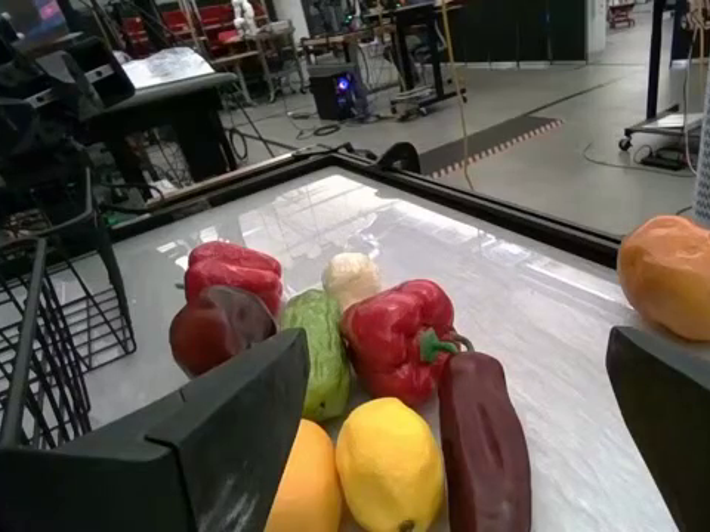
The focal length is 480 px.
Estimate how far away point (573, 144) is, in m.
3.458
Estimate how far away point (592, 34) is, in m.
5.488
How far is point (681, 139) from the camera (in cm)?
312.8
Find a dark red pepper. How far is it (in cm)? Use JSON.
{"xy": [482, 430], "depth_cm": 22.6}
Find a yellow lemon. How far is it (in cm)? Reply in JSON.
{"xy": [389, 466], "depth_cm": 20.9}
